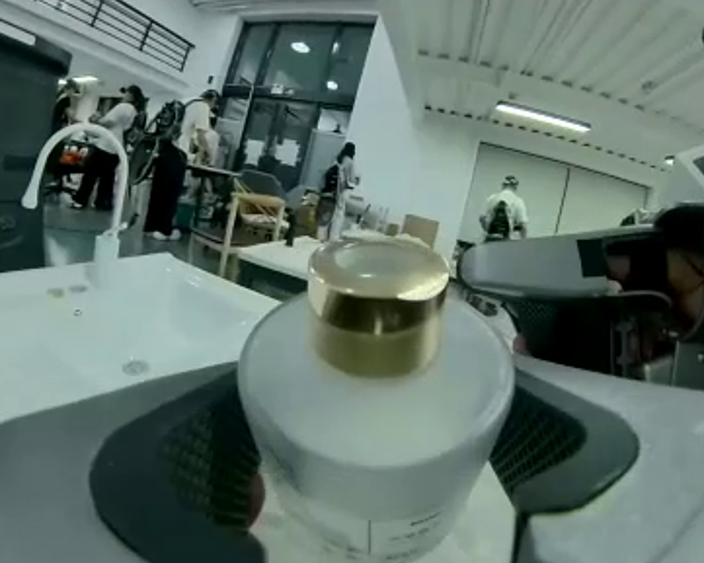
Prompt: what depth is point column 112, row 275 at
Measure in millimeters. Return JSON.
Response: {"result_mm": 628}

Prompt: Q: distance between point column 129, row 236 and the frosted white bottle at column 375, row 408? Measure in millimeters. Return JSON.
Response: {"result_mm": 3030}

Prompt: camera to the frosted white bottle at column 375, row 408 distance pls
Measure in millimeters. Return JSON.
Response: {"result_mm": 77}

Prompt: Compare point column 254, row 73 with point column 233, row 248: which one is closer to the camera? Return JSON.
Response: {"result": "point column 233, row 248"}

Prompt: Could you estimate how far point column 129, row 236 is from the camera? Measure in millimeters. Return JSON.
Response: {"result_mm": 2320}

